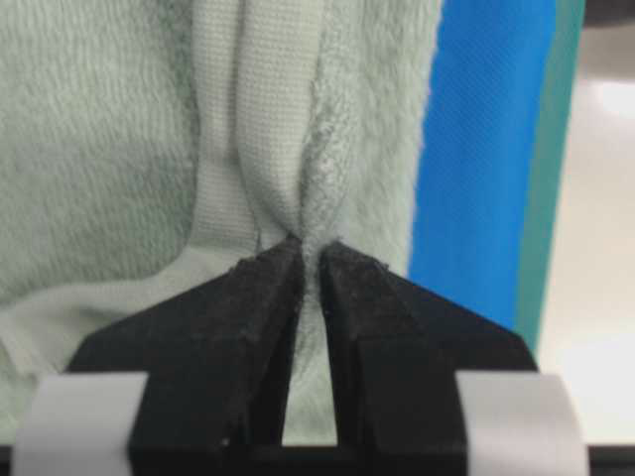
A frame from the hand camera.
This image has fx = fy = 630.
> Between the surface at (148,379) and the surface at (180,412), what's the distance?
roughly 7 mm
> Between the surface at (260,46) and the surface at (188,66), what's the distance?
roughly 30 mm
> Between the surface at (417,282) and the surface at (133,355), what's the distance?
roughly 124 mm
> Guess how far the surface at (180,412) is from the lens.
roughly 70 mm
